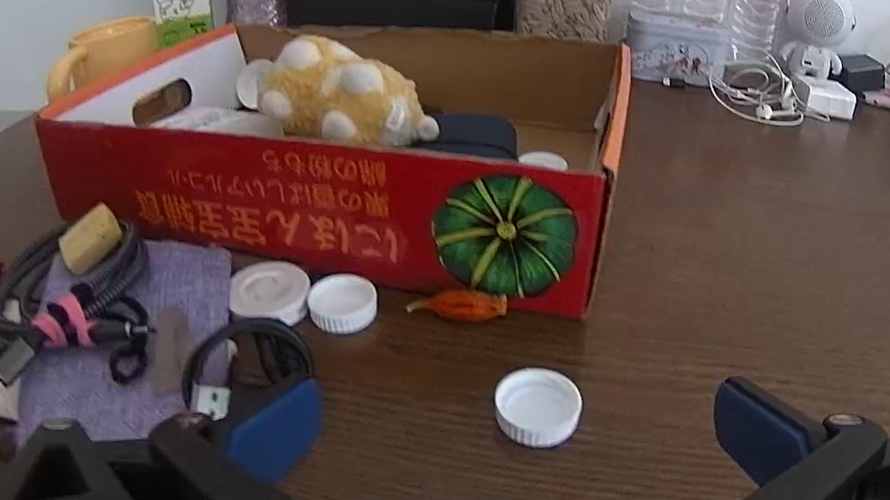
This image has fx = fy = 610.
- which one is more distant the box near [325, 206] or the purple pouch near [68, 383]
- the box
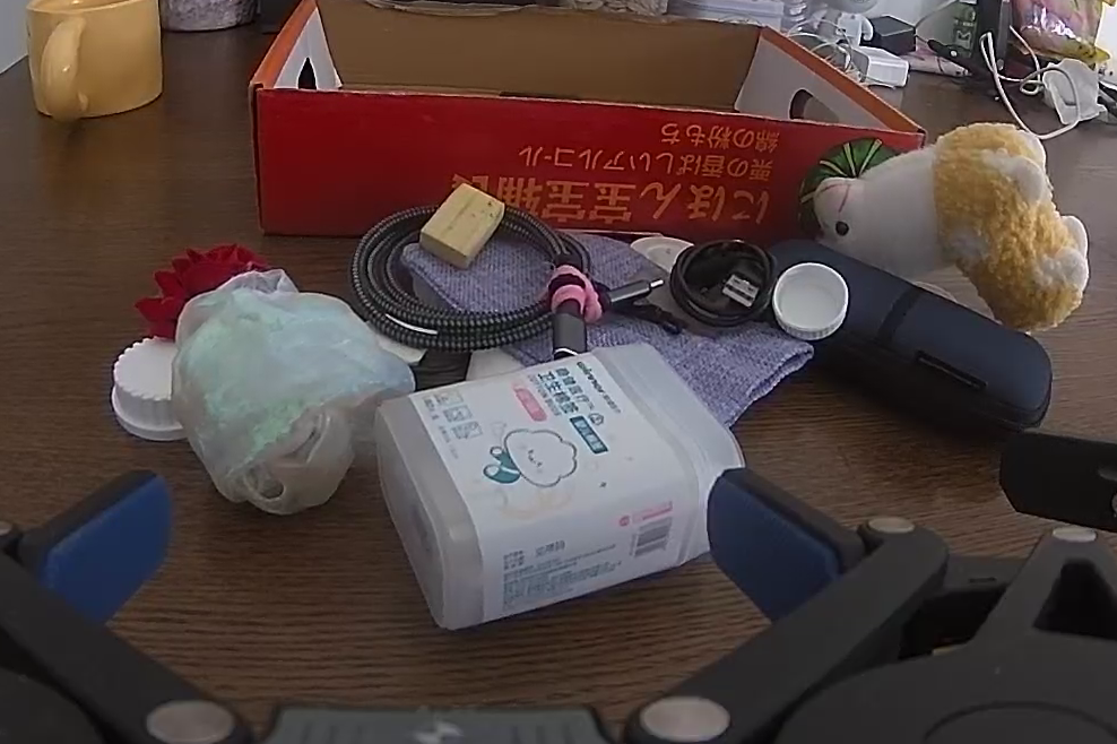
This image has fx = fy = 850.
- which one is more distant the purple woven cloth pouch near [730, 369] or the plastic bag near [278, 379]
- the purple woven cloth pouch
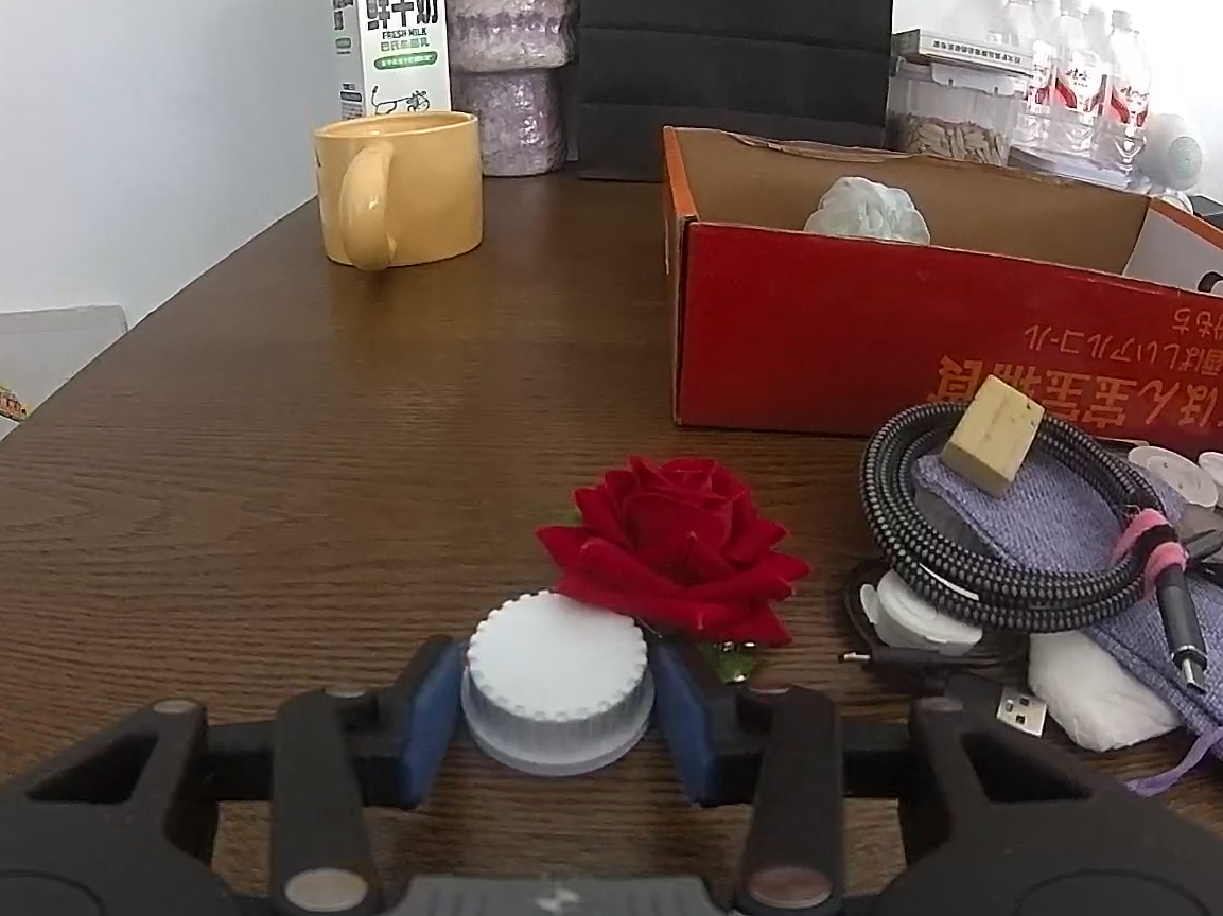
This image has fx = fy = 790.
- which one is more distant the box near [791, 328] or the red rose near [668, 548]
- the box
